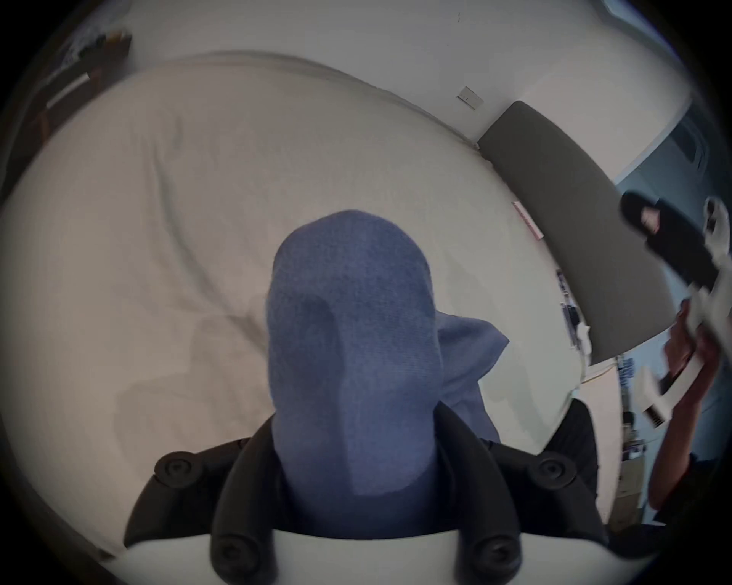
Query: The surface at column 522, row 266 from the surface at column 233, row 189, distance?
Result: 61.2 cm.
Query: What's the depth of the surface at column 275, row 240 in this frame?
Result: 18.7 cm.
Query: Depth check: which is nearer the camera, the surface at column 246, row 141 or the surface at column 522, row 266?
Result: The surface at column 246, row 141.
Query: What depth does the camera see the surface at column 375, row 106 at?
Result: 55.2 cm.
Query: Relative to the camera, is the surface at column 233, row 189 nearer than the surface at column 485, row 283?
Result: Yes.
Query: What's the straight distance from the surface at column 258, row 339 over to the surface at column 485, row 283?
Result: 33.0 cm.
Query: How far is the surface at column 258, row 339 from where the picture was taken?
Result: 14.7 cm.
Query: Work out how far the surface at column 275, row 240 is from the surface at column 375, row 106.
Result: 70.0 cm.
